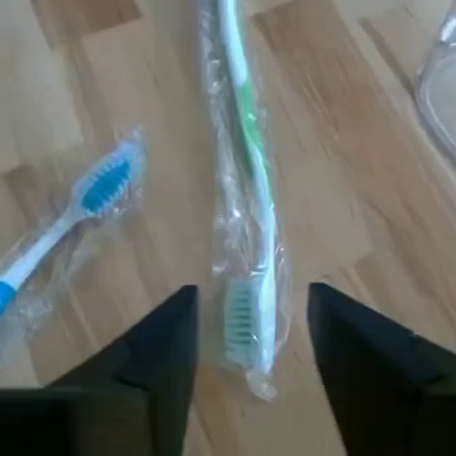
Looking through the gripper camera, what's the vertical distance between the gripper's aim line and the blue-and-white toothbrush at pixel [104, 184]? Give it in metres. Roughly is fine.
=> up: 0.02 meters
I need to line up with the blue-and-white toothbrush at pixel [104, 184]. How far sideways?
(A) right: 0.05 meters
(B) left: 0.05 meters
=> B
How far is it, along the gripper's heading, from the fingertips to the blue-and-white toothbrush at pixel [104, 184]? Give it in metres. Roughly is fine.
=> 0.04 meters
